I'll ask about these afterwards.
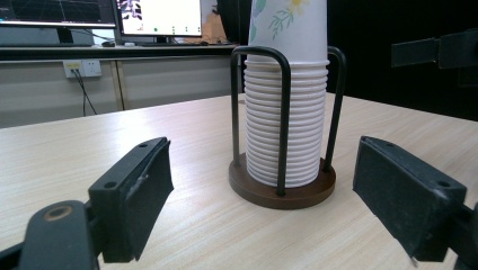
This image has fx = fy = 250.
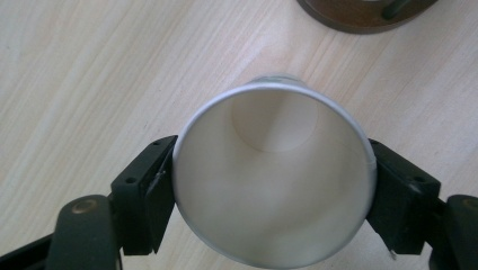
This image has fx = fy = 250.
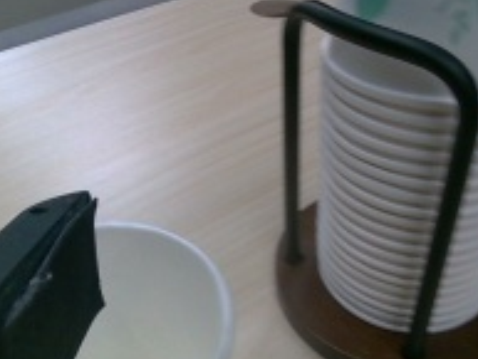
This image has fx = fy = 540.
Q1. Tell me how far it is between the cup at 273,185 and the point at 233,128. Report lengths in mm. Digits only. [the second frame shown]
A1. 44

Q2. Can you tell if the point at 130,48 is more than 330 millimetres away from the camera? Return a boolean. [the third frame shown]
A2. True

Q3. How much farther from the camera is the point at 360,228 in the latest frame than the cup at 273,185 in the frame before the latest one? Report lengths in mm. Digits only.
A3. 67

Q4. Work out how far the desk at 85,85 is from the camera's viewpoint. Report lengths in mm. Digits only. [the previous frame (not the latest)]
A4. 183

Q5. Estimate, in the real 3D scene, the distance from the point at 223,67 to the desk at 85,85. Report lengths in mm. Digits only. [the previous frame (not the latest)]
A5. 106

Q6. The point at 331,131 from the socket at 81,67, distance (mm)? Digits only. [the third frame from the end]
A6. 1429

